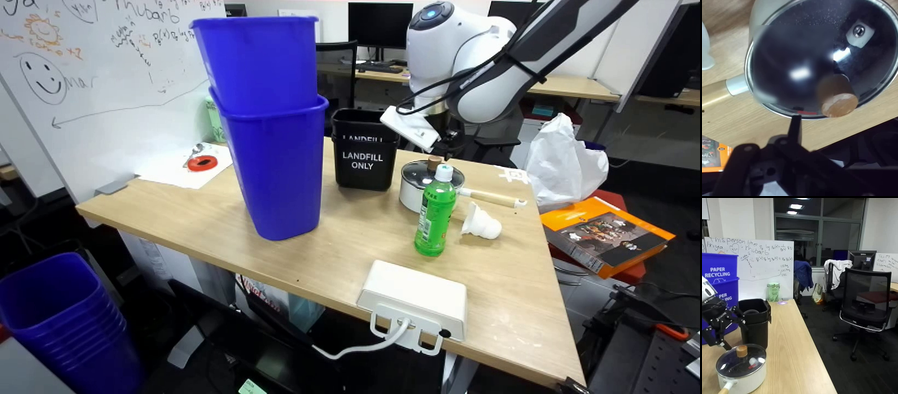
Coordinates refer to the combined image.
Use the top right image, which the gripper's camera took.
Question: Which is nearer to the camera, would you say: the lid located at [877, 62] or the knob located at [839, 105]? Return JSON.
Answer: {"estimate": "knob"}

